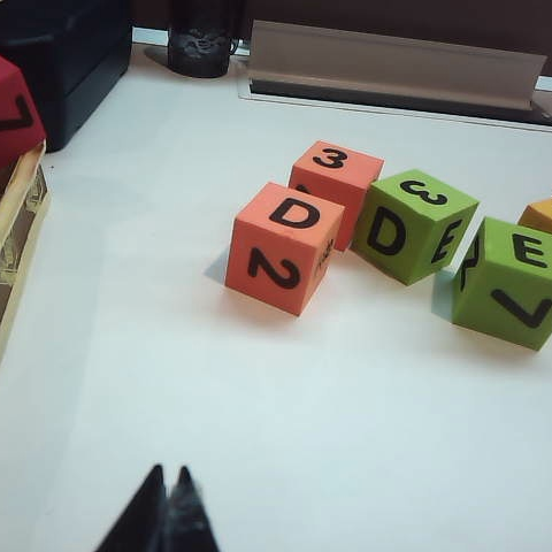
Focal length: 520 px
(1) After rotating the picture half a turn, is the black mug on the left or right of the green block seen at (415, 217)?
Solution: right
(2) To bring the green block seen at (415, 217) toward the black mug, should the gripper drag it leftward in the image?
Solution: yes
